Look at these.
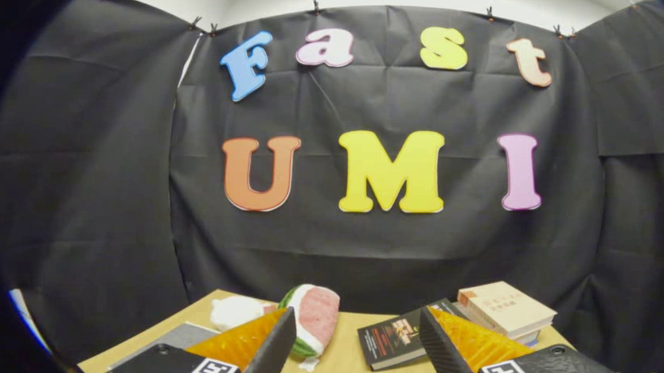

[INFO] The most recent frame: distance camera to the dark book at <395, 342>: 18.6 inches
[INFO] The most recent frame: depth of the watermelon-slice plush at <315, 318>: 21.0 inches
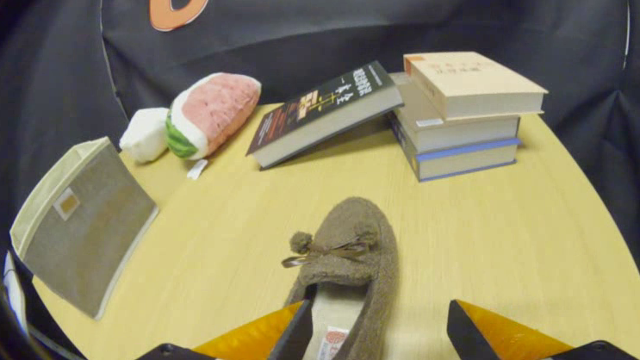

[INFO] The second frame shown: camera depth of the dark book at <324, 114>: 15.9 inches
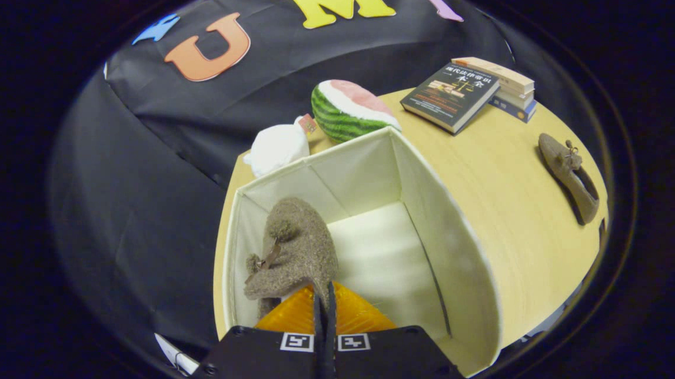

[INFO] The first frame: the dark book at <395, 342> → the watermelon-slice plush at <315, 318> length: 7.8 inches
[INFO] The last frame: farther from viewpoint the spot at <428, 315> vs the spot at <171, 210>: the spot at <171, 210>
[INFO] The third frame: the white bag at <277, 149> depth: 13.8 inches
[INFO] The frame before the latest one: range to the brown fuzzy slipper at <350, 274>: 7.9 inches
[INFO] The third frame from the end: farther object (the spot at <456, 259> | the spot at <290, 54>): the spot at <290, 54>
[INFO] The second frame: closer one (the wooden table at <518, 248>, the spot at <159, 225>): the wooden table at <518, 248>
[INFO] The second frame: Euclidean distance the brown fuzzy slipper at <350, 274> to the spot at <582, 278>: 8.7 inches
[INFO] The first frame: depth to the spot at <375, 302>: 31.7 inches
